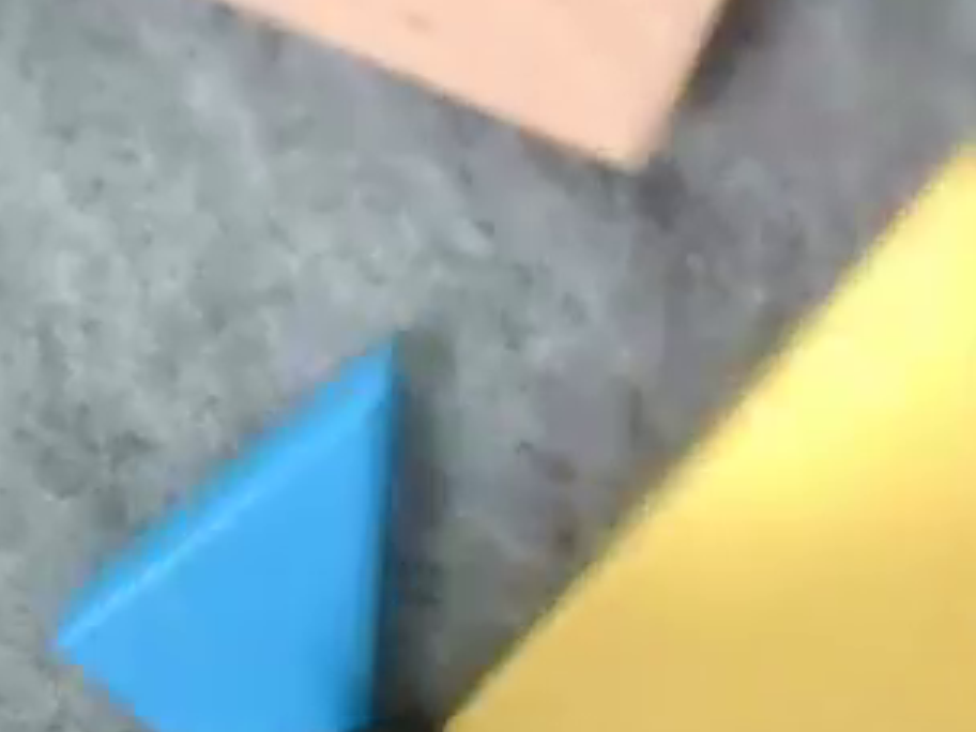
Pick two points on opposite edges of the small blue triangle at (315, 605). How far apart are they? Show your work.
Real size: about 2.0 cm
Edge pixels: (213, 482), (374, 677)
Size in the image = sqrt((374 - 213)^2 + (677 - 482)^2) = 253 px
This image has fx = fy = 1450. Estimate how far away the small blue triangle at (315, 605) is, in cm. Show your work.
Distance = focal length * real size / size in the image = 1450 * 2.0 / 253 = 11.5 cm
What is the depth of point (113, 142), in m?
0.100
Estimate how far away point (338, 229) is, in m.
0.102
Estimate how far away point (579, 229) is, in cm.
10.1
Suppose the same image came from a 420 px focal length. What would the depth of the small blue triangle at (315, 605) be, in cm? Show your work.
Distance = focal length * real size / size in the image = 420 * 2.0 / 253 = 3.3 cm
